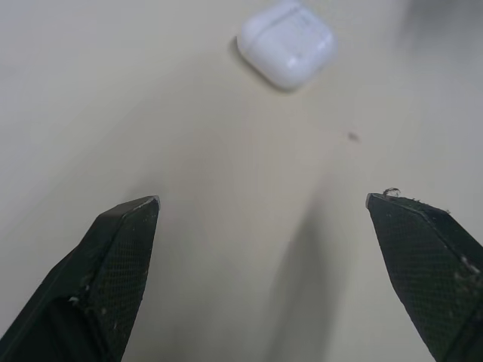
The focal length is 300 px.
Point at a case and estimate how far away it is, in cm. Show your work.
Position in the image: (286, 42)
Opposite edges: (256, 14), (316, 72)
Span in pixels = sqrt((316 - 256)^2 + (72 - 14)^2) = 83 px
Actual span ≈ 4.5 cm
Depth = focal length * actual span / span in pixels = 300 * 4.5 / 83 = 16.3 cm
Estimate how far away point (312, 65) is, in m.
0.161
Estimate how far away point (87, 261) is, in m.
0.061
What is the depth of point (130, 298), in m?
0.073
